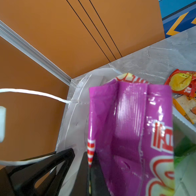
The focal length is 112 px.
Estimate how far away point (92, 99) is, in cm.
7.5
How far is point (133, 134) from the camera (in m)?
0.085
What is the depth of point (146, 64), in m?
0.481
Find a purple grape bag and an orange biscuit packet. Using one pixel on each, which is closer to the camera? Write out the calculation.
Purple grape bag: at (128, 128), depth ≈ 8.6 cm
Orange biscuit packet: at (192, 106), depth ≈ 31.0 cm
Compare the depths: 8.6 < 31.0
Answer: purple grape bag
